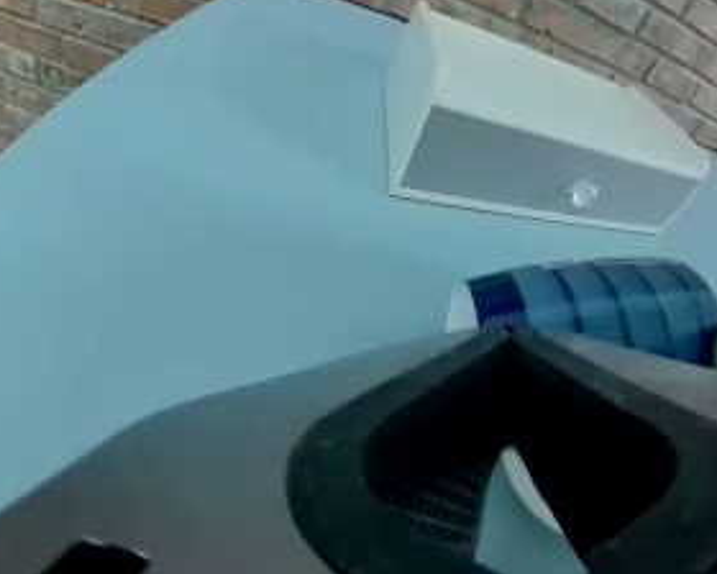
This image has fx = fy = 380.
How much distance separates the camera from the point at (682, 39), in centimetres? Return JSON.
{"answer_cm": 35.0}
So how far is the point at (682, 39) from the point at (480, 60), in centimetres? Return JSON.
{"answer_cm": 47.1}
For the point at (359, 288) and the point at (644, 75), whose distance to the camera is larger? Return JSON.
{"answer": "point at (644, 75)"}
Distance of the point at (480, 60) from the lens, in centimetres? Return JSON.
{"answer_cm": 20.4}
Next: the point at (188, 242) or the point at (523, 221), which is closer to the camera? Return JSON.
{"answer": "point at (188, 242)"}
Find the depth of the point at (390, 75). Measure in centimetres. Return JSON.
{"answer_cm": 28.7}
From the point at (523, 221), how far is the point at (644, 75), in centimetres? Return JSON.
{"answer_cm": 44.8}
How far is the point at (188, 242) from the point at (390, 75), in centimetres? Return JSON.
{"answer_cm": 21.0}
